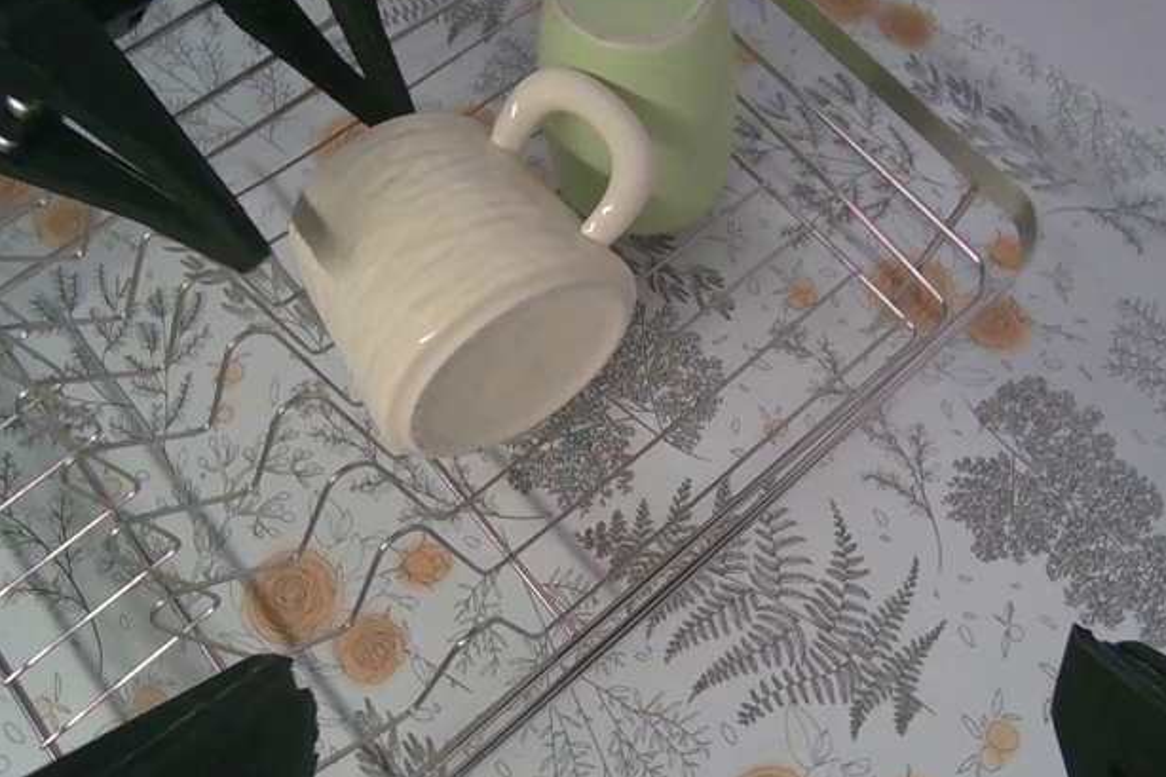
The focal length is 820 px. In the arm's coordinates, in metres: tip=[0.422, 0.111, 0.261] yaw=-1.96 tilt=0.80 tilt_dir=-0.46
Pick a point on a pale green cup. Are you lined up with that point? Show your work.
Pale green cup: pixel (633, 10)
Where the gripper would land, going straight down: (668, 706)
Error right in the picture ≈ -0.017 m
Error up in the picture ≈ 0.220 m
Picture right, in the arm's axes = (cos(yaw), sin(yaw)) = (cos(-1.96), sin(-1.96)) = (-0.379, -0.925)
Picture up, in the arm's axes = (-sin(yaw), cos(yaw)) = (0.925, -0.379)
Move = error right · picture right + error up · picture up = -0.017 · (-0.379, -0.925) + 0.220 · (0.925, -0.379) = (0.210, -0.068) m
Target = tip + move = (0.422, 0.111) + (0.210, -0.068) = (0.632, 0.043) m
Distance to move = √(0.210² + (-0.068)²) = 0.221 m
Lined up (within 0.02 m)? 0.221 ≥ 0.02, so no
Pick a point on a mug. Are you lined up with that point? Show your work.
Mug: pixel (471, 289)
Where the gripper would land, going straight down: (668, 706)
Error right in the picture ≈ -0.061 m
Error up in the picture ≈ 0.114 m
Picture right, in the arm's axes = (cos(yaw), sin(yaw)) = (cos(-1.96), sin(-1.96)) = (-0.379, -0.925)
Picture up, in the arm's axes = (-sin(yaw), cos(yaw)) = (0.925, -0.379)
Move = error right · picture right + error up · picture up = -0.061 · (-0.379, -0.925) + 0.114 · (0.925, -0.379) = (0.129, 0.013) m
Target = tip + move = (0.422, 0.111) + (0.129, 0.013) = (0.551, 0.124) m
Distance to move = √(0.129² + 0.013²) = 0.130 m
Lined up (within 0.02 m)? 0.130 ≥ 0.02, so no
